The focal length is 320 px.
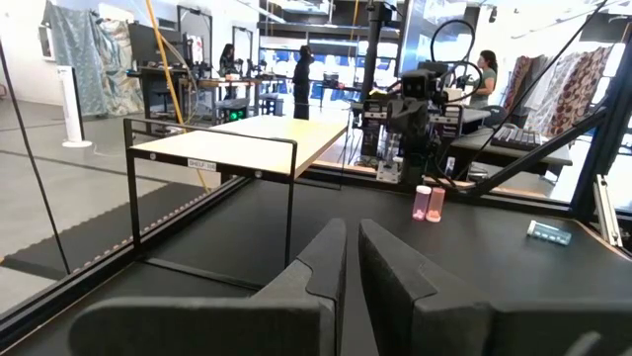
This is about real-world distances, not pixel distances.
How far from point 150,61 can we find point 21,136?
5.528 feet

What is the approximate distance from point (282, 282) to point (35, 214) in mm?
2798

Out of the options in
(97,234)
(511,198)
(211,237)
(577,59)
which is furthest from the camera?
(577,59)

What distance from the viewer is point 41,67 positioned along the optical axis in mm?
4277

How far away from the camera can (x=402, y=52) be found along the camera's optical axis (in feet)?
3.774

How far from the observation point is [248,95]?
171.82 inches

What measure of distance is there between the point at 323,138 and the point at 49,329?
0.385 metres

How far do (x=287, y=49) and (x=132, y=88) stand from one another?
223.8 centimetres

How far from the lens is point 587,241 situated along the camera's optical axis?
57.3 centimetres

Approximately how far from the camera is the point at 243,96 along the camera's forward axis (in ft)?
15.034

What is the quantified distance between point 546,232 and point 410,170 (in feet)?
0.935

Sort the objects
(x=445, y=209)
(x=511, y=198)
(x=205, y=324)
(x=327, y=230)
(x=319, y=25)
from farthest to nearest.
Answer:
(x=319, y=25)
(x=511, y=198)
(x=445, y=209)
(x=327, y=230)
(x=205, y=324)

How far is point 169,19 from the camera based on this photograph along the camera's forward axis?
4.228 metres

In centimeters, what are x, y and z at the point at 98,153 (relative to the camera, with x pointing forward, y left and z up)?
(341.8, 237.8, 29.6)

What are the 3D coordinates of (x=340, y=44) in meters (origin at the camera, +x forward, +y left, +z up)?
(3.974, -0.270, 1.696)

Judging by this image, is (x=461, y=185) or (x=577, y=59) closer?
(x=461, y=185)

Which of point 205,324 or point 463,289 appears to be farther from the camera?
point 463,289

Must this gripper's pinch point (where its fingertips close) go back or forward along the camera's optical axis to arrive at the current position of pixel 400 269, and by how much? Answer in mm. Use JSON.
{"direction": "back", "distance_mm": 40}

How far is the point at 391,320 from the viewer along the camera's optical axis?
0.227ft

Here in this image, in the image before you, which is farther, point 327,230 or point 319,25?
point 319,25

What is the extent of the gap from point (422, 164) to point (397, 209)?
15.7 cm

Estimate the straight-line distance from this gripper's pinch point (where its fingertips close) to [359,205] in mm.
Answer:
537

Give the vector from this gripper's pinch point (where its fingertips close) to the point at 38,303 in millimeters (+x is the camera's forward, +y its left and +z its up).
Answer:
(188, 274, -95)

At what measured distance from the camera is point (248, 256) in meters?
0.425

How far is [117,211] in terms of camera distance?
2.075 metres

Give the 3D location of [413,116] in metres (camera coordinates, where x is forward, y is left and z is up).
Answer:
(0.547, -0.162, 0.111)

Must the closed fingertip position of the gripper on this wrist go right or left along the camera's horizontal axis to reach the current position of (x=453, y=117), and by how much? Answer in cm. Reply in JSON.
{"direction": "right", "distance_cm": 22.2}
